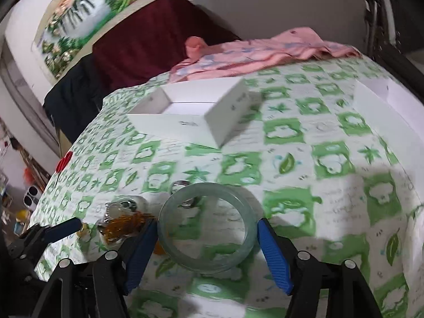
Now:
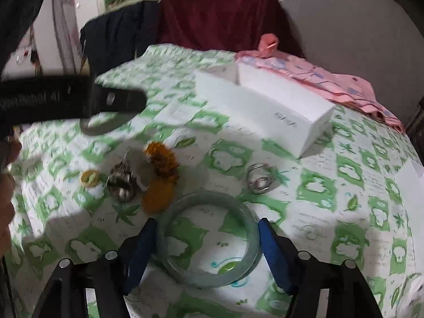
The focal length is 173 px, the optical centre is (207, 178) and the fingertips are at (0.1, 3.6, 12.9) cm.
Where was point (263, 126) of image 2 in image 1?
[183, 135]
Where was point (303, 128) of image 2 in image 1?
[201, 123]
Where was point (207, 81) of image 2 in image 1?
[138, 118]
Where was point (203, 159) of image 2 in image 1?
[142, 187]
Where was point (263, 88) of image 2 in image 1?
[188, 96]
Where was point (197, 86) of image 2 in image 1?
[135, 126]
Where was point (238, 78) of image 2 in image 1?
[168, 97]
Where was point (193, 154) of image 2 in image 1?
[136, 186]
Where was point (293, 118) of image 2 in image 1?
[190, 119]
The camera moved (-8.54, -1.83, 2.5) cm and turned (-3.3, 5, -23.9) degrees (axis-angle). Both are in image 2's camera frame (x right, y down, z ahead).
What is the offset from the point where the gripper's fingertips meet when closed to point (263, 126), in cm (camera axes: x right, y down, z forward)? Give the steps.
Match in image 1: (183, 135)
Lens distortion: too large to triangulate
Depth ≈ 18.2 cm
Right of the camera ≈ 6.4 cm
Down from the camera ≈ -5.9 cm
From the fingertips = (right, down, depth) − fingertips = (6.4, -5.9, 18.2) − (0.1, 3.6, 12.9) = (6.3, -9.5, 5.3) cm
Would the fingertips close on that exact spot? no
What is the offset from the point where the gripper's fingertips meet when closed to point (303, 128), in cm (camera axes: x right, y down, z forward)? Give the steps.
Match in image 1: (201, 123)
Lens distortion: too large to triangulate
Depth ≈ 14.2 cm
Right of the camera ≈ 9.2 cm
Down from the camera ≈ -4.7 cm
From the fingertips = (right, down, depth) − fingertips = (9.2, -4.7, 14.2) − (0.1, 3.6, 12.9) = (9.1, -8.3, 1.3) cm
Would the fingertips close on that exact spot? no
